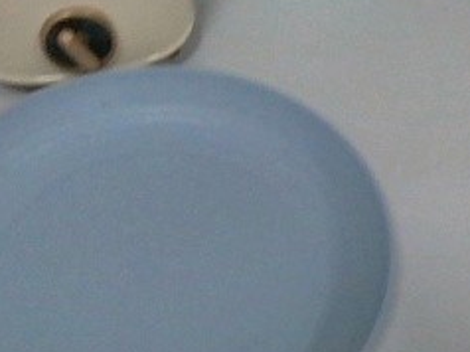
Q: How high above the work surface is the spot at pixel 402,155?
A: 0 mm.
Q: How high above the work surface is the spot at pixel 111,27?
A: 51 mm.
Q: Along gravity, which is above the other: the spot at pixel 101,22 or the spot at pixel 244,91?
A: The spot at pixel 101,22.
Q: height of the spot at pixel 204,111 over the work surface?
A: 18 mm.
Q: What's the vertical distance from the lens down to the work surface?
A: 310 mm.
